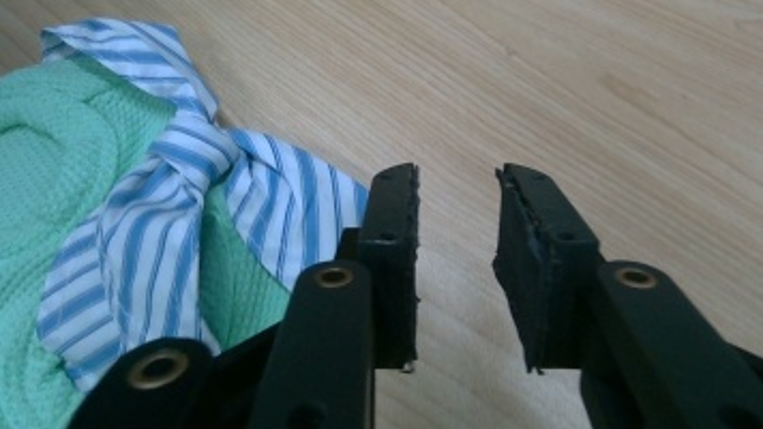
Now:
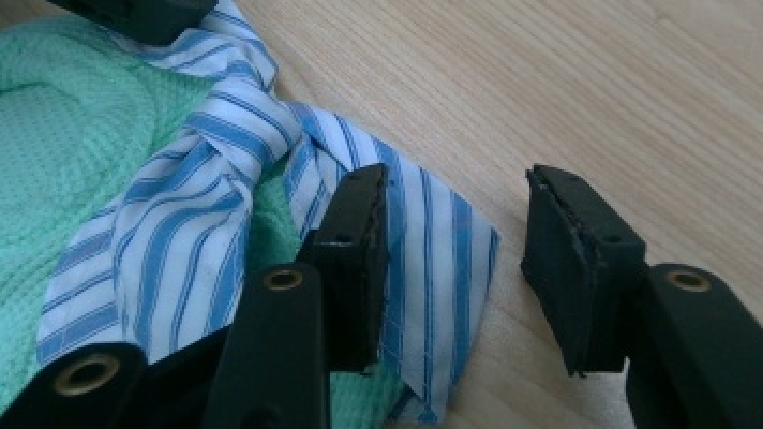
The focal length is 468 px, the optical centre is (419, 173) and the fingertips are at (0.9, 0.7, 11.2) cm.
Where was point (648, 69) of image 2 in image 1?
[500, 92]
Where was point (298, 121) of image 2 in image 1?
[236, 142]
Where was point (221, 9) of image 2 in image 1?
[174, 50]
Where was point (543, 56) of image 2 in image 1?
[422, 88]
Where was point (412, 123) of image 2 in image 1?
[322, 144]
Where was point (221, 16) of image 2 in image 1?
[175, 55]
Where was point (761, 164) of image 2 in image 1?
[582, 155]
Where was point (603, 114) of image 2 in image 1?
[466, 128]
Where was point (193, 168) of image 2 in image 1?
[158, 182]
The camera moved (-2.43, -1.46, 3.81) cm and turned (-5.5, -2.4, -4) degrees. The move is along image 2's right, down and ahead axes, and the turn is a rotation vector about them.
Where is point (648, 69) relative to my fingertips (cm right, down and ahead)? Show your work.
In image 1: (500, 92)
Lens distortion: small
With the camera's turn undone = (500, 92) rotated by (5.5, 2.4, 4) degrees = (530, 51)
Parallax in x = 530 − 648 = -118 px
Pixels from centre = 530 − 419 = 111 px
Depth = (focal length × move right − pixels from centre × move ahead) ÷ parallax = (468 × (-2.43) − 111 × 3.81) ÷ (-118) = (-1137.24 − 422.91) ÷ (-118) = -1560.15 ÷ (-118) = 13.2 cm
Right of the camera = (x − centre x) × depth ÷ focal length = (648 − 419) × 13.2 ÷ 468 = 6.5 cm
Down from the camera = (y − centre y) × depth ÷ focal length = (69 − 173) × 13.2 ÷ 468 = -2.9 cm
From the fingertips = (right, down, depth) − fingertips = (6.5, -2.9, 13.2) − (0.9, 0.7, 11.2) = (5.6, -3.6, 2.0) cm
Between the fingers? no
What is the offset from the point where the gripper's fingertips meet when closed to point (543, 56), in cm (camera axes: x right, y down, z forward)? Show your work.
In image 1: (422, 88)
Lens distortion: small
With the camera's turn undone = (422, 88) rotated by (5.5, 2.4, 4) degrees = (450, 42)
Parallax in x = 450 − 543 = -93 px
Pixels from centre = 450 − 419 = 31 px
Depth = (focal length × move right − pixels from centre × move ahead) ÷ parallax = (468 × (-2.43) − 31 × 3.81) ÷ (-93) = (-1137.24 − 118.11) ÷ (-93) = -1255.35 ÷ (-93) = 13.5 cm
Right of the camera = (x − centre x) × depth ÷ focal length = (543 − 419) × 13.5 ÷ 468 = 3.6 cm
Down from the camera = (y − centre y) × depth ÷ focal length = (56 − 173) × 13.5 ÷ 468 = -3.4 cm
From the fingertips = (right, down, depth) − fingertips = (3.6, -3.4, 13.5) − (0.9, 0.7, 11.2) = (2.7, -4.1, 2.3) cm
Between the fingers? no
